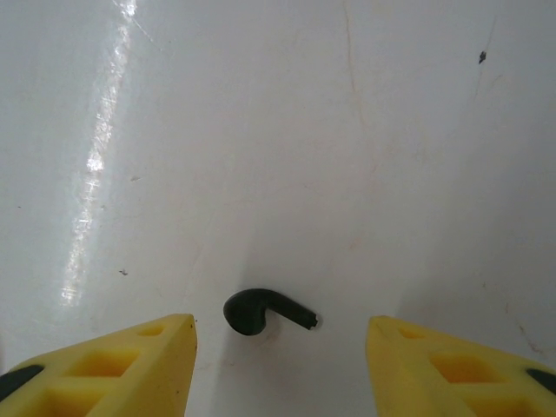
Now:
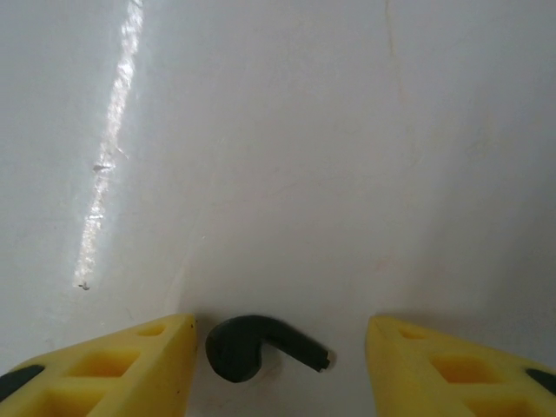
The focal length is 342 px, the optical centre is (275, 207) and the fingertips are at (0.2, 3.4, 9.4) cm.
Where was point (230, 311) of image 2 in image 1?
[241, 286]
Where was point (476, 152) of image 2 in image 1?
[418, 160]
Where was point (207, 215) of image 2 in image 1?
[220, 212]
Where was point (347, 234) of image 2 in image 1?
[328, 223]
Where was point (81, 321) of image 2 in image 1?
[120, 301]
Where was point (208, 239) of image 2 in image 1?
[222, 231]
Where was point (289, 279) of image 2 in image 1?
[285, 258]
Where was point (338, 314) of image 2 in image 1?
[323, 284]
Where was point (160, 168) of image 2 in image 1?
[182, 177]
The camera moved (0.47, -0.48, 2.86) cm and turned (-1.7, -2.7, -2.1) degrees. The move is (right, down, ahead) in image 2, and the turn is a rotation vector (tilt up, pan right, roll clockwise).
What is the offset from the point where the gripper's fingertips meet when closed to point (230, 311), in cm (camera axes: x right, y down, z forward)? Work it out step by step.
In image 1: (241, 286)
Lens distortion: small
Without the rotation = (241, 286) rotated by (1.7, 2.7, 2.1) degrees = (255, 274)
Parallax in y = 274 - 311 = -37 px
Pixels from centre = 274 - 207 = 67 px
Depth = (focal length * move down - pixels from centre * move ahead) / parallax = (342 * (-0.48) - 67 * 2.86) / (-37) = (-164.16 - 191.62) / (-37) = -355.78 / (-37) = 9.6 cm
Right of the camera = (x - centre x) * depth / focal length = (230 - 275) * 9.6 / 342 = -1.3 cm
Down from the camera = (y - centre y) * depth / focal length = (311 - 207) * 9.6 / 342 = 2.9 cm
From the fingertips = (right, down, depth) - fingertips = (-1.3, 2.9, 9.6) - (0.2, 3.4, 9.4) = (-1.5, -0.5, 0.2) cm
Between the fingers? yes
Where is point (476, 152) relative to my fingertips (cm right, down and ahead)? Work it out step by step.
In image 1: (418, 160)
Lens distortion: small
Without the rotation = (418, 160) rotated by (1.7, 2.7, 2.1) degrees = (440, 154)
Parallax in x = 440 - 476 = -36 px
Pixels from centre = 440 - 275 = 165 px
Depth = (focal length * move right - pixels from centre * move ahead) / parallax = (342 * 0.47 - 165 * 2.86) / (-36) = (160.74 - 471.9) / (-36) = -311.16 / (-36) = 8.6 cm
Right of the camera = (x - centre x) * depth / focal length = (476 - 275) * 8.6 / 342 = 5.1 cm
Down from the camera = (y - centre y) * depth / focal length = (152 - 207) * 8.6 / 342 = -1.4 cm
From the fingertips = (right, down, depth) - fingertips = (5.1, -1.4, 8.6) - (0.2, 3.4, 9.4) = (4.9, -4.8, -0.8) cm
Between the fingers? no
